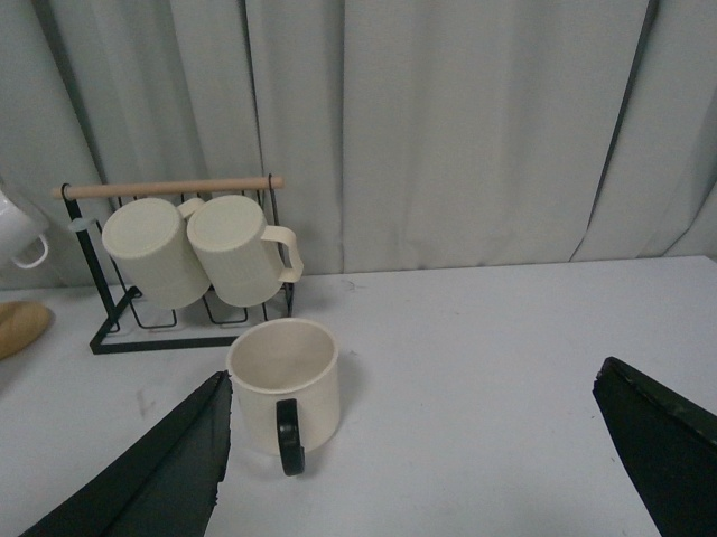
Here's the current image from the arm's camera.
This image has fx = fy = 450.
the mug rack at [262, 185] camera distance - 19.1 in.
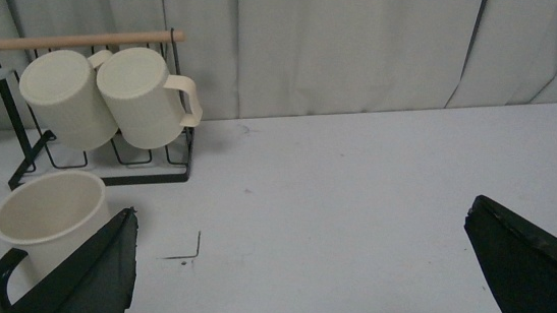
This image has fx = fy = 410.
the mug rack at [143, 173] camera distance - 21.0 in.
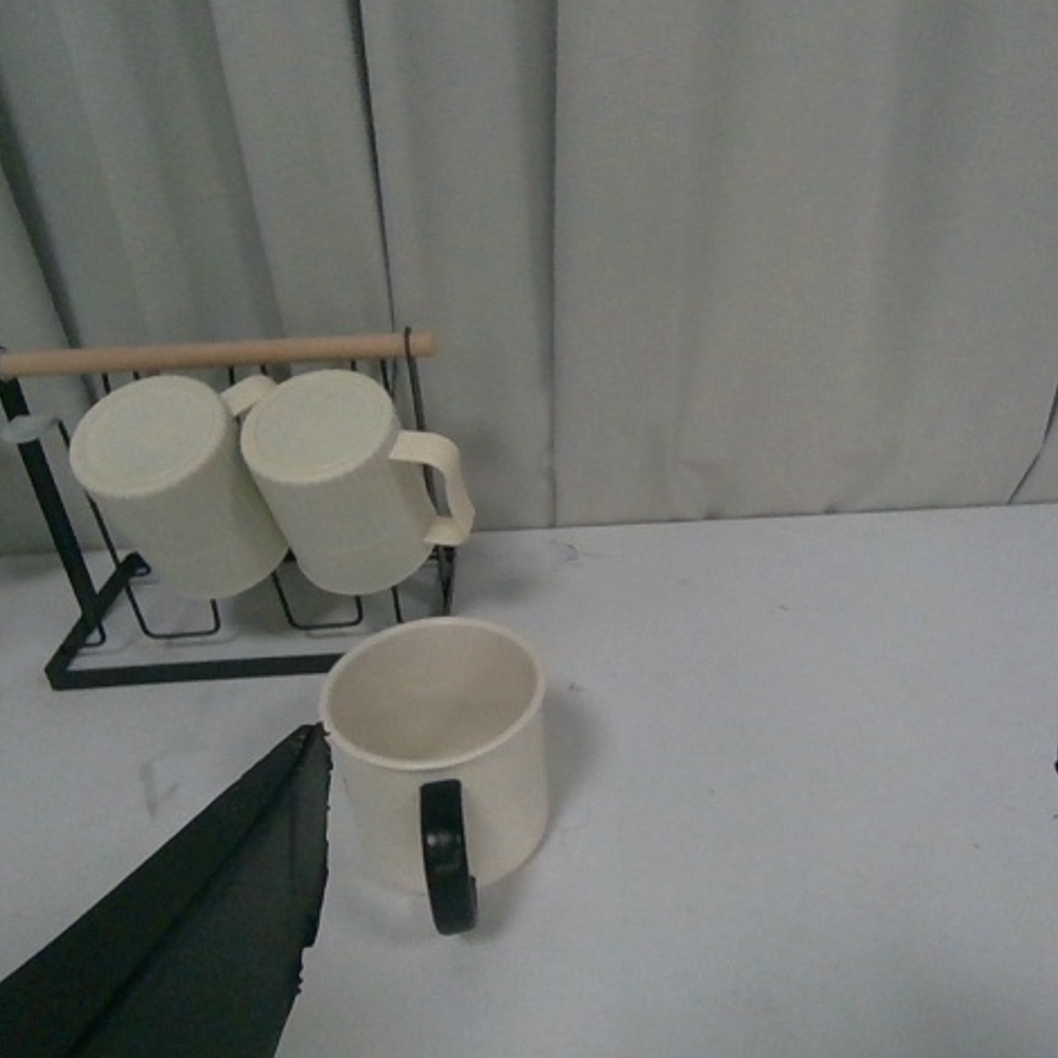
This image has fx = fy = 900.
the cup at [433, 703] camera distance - 17.4 in.
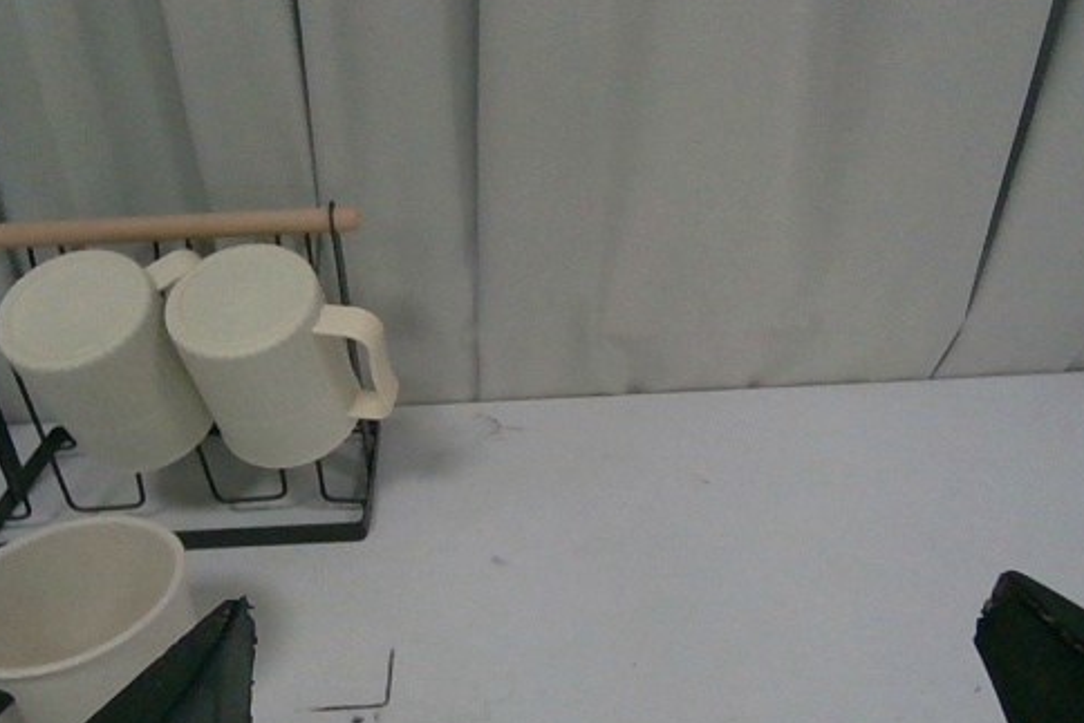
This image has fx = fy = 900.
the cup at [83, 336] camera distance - 16.4 in.
